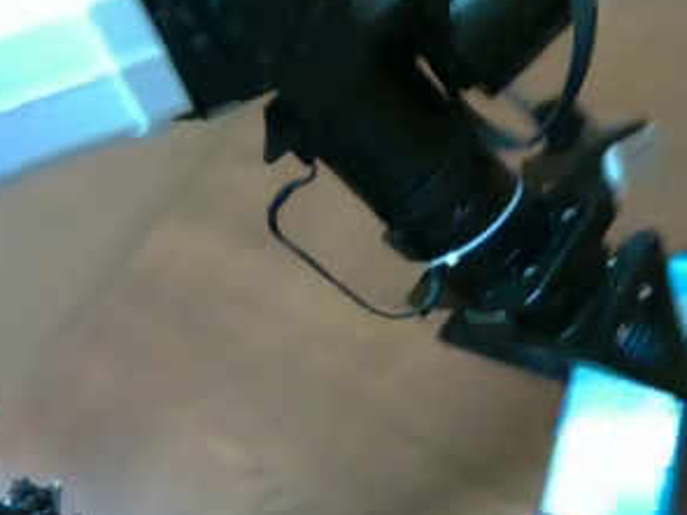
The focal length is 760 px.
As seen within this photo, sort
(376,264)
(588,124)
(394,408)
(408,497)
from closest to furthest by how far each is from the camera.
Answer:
(588,124) → (408,497) → (394,408) → (376,264)

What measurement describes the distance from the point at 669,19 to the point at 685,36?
0.112ft

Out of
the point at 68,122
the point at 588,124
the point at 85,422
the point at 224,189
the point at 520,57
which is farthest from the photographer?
the point at 224,189

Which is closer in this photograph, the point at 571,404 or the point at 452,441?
the point at 571,404

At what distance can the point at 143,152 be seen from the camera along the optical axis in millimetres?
1022

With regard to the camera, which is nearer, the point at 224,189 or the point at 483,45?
the point at 483,45

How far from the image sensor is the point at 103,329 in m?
0.944

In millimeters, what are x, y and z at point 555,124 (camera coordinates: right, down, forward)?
(97, -60, 332)

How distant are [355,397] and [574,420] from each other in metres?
0.265

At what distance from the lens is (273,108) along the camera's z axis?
0.295 meters

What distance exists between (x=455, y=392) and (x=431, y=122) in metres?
0.294

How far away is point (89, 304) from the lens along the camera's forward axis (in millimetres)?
1012

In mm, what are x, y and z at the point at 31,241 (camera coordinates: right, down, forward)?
(-365, -20, 967)

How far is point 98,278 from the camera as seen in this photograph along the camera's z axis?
1014 millimetres

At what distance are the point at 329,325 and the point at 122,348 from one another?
12.39 inches

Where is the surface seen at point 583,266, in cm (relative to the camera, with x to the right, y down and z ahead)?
(9.7, 0.4, 29.5)

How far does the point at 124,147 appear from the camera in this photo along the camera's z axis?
1.008 metres

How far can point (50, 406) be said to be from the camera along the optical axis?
911 mm

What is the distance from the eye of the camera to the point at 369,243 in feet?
2.340

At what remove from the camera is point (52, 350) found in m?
0.995

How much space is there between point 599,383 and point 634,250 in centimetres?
8.3

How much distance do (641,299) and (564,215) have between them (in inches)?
1.88

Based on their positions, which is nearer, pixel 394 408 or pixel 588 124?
pixel 588 124
